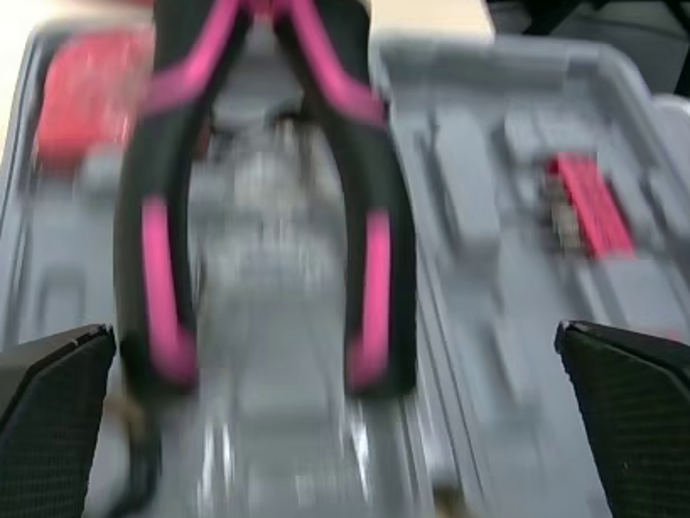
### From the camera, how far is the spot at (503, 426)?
The camera is separated from the spot at (503, 426) by 19 cm.

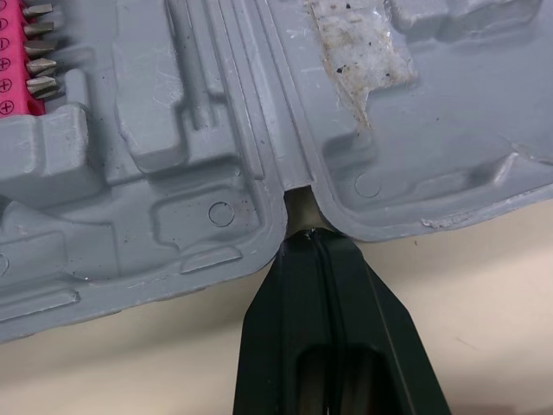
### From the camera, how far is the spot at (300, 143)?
The camera is separated from the spot at (300, 143) by 9 cm.

